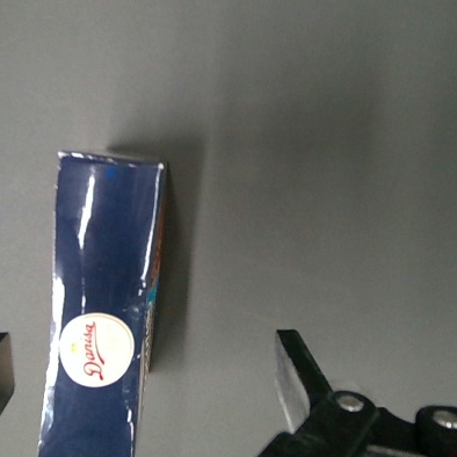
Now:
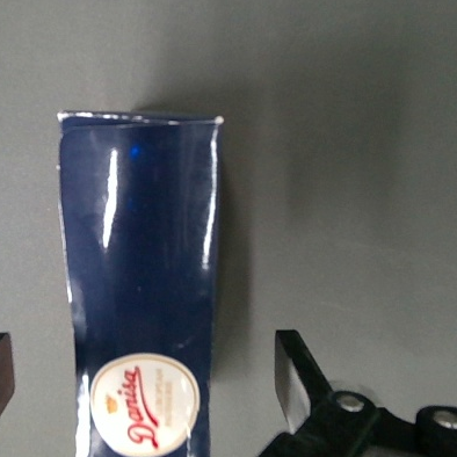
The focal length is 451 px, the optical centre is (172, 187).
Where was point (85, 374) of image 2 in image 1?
[58, 325]
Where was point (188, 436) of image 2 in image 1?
[123, 374]
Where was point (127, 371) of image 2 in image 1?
[87, 324]
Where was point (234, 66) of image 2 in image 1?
[189, 122]
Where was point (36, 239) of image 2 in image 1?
[20, 243]
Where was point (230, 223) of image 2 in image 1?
[176, 242]
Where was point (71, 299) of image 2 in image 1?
[55, 275]
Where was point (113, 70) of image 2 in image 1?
[95, 116]
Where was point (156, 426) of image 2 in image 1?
[103, 364]
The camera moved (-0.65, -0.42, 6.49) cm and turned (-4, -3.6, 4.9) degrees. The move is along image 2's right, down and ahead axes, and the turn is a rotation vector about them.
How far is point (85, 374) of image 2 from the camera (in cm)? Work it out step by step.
In image 1: (58, 325)
Lens distortion: small
Corrected for the turn = (58, 325) rotated by (4, 3.6, -4.9) degrees = (100, 297)
Shift in y = 297 - 374 = -77 px
Pixels from centre = 297 - 187 = 110 px
Depth = (focal length · move down - pixels from centre · move ahead) / shift = (451 · (-0.42) - 110 · 6.49) / (-77) = (-189.42 - 713.9) / (-77) = -903.32 / (-77) = 11.7 cm
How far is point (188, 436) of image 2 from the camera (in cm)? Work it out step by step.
In image 1: (123, 374)
Lens distortion: small
Corrected for the turn = (123, 374) rotated by (4, 3.6, -4.9) degrees = (167, 340)
Shift in y = 340 - 436 = -96 px
Pixels from centre = 340 - 187 = 153 px
Depth = (focal length · move down - pixels from centre · move ahead) / shift = (451 · (-0.42) - 153 · 6.49) / (-96) = (-189.42 - 992.97) / (-96) = -1182.39 / (-96) = 12.3 cm
